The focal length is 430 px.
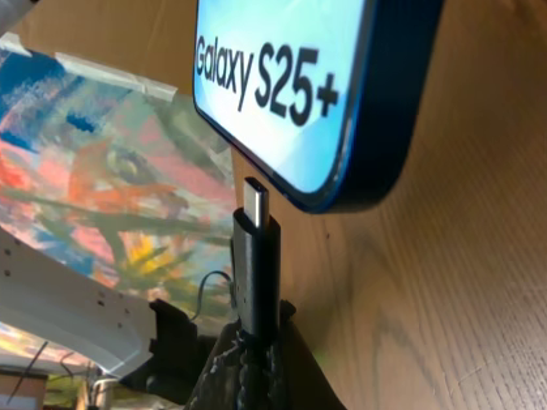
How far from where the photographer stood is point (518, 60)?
0.955ft

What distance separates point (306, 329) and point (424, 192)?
197 millimetres

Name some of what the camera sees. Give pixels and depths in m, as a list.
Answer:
- charger (255, 251): 0.080 m
- phone (317, 75): 0.045 m

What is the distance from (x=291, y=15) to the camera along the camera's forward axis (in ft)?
0.17

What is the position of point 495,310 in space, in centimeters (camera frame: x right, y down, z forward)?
(13.7, 6.5, 27.1)

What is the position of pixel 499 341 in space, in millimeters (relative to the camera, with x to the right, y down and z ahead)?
(136, 82, 264)

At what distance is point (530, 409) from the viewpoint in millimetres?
241

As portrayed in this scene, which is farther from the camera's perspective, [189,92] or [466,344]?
[189,92]

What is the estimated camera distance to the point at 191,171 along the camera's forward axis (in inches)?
40.93

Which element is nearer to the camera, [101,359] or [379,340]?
[379,340]

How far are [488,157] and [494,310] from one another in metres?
0.10

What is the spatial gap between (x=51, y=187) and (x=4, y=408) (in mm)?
1226

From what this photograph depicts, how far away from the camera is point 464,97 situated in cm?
32.6

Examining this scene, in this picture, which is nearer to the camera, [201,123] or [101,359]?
[101,359]

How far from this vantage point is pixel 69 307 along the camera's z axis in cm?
35.6

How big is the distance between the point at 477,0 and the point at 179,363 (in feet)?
1.35

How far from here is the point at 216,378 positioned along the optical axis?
0.07 m

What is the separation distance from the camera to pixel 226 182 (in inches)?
42.78
